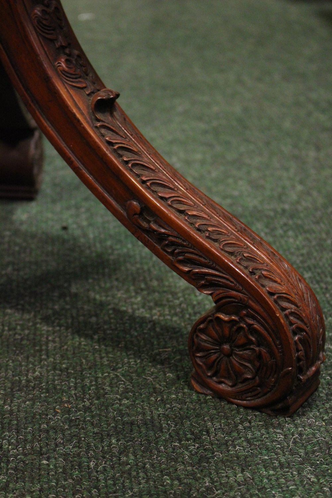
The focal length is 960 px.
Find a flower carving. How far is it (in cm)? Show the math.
Pixel: (227, 349)
Opposite edges: (209, 317), (244, 381)
Size in pixels = sqrt((244 - 209)**2 + (381 - 317)**2) = 73 px
Physical size ~ 4.8 cm
Distance from the camera = focal length * physical size / size in pixels = 960 * 4.8 / 73 = 63.1 cm
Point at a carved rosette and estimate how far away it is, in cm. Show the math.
Pixel: (240, 355)
Opposite edges: (201, 317), (280, 394)
Size in pixels = sqrt((280 - 201)**2 + (394 - 317)**2) = 110 px
Physical size ~ 7.3 cm
Distance from the camera = focal length * physical size / size in pixels = 960 * 7.3 / 110 = 63.7 cm
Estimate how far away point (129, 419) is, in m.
0.641
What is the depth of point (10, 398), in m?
0.659
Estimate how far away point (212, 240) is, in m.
0.627
